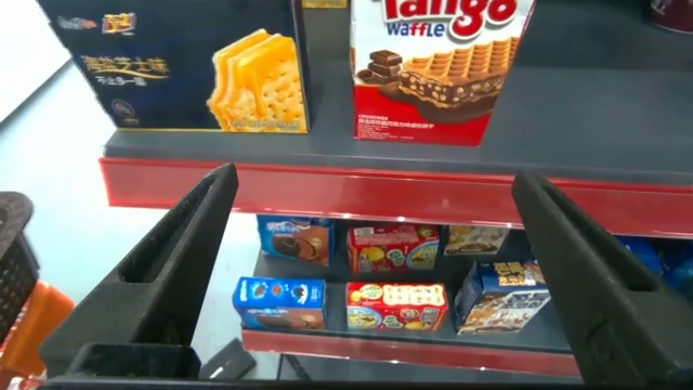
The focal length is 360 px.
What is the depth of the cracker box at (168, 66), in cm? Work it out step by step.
Physical size ≈ 15.9 cm
Edge pixels: (79, 66), (301, 66)
Apparent size = 301 - 79 = 222 px
Depth = focal length × physical size / apparent size = 360 × 15.9 / 222 = 25.8 cm
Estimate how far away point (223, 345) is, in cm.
105.2
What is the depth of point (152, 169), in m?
0.278
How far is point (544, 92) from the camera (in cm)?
31.7
